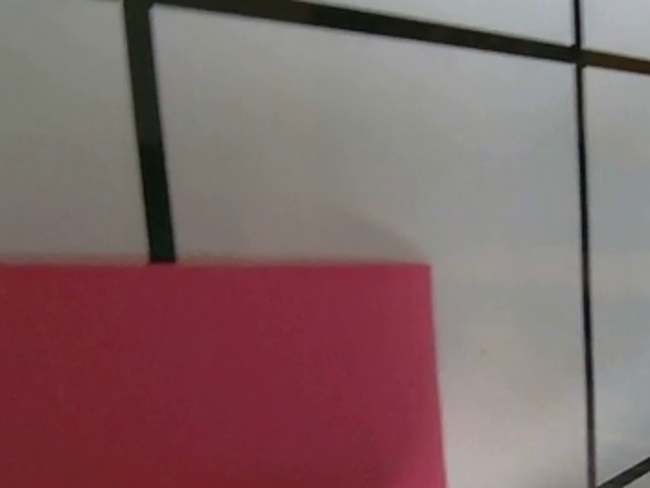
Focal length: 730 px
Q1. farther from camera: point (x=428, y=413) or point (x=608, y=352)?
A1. point (x=608, y=352)

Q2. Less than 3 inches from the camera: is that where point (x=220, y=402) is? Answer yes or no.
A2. No

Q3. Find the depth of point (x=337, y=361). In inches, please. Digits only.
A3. 4.5

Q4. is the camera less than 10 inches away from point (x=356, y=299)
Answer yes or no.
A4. Yes

